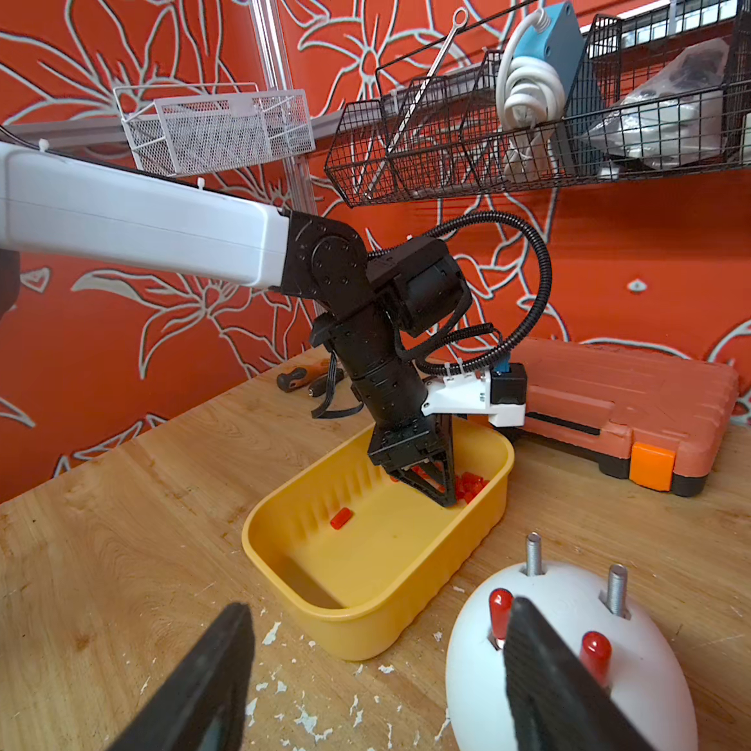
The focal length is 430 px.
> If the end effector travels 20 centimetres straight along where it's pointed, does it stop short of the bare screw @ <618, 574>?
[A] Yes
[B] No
B
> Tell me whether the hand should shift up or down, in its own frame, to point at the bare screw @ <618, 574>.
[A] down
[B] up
A
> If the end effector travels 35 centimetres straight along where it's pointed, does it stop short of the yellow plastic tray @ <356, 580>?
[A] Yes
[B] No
B
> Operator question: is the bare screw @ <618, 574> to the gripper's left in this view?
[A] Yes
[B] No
B
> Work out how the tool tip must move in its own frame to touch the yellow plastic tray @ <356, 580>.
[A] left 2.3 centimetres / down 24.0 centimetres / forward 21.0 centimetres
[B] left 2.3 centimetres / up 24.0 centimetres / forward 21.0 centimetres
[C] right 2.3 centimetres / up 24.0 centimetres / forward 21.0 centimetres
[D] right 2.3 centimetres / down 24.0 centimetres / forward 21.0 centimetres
A
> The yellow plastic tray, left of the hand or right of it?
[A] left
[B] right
A
